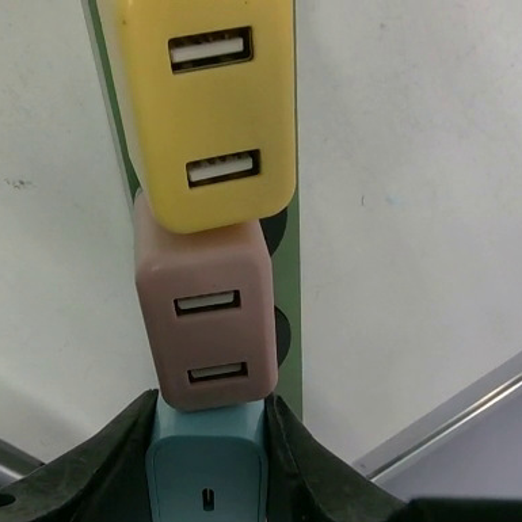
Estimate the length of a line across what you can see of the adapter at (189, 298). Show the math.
Physical span ~ 2.6 cm
Edges: (140, 302), (271, 294)
Apparent span = sqrt((271 - 140)**2 + (302 - 294)**2) = 131 px
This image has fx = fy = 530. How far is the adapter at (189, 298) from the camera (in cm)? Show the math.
Depth = focal length * physical span / apparent span = 530 * 2.6 / 131 = 10.5 cm
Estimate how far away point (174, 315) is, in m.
0.104
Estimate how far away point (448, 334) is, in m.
0.251
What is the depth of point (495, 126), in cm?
18.7
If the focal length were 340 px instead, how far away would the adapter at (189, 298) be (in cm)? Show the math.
Depth = focal length * physical span / apparent span = 340 * 2.6 / 131 = 6.7 cm
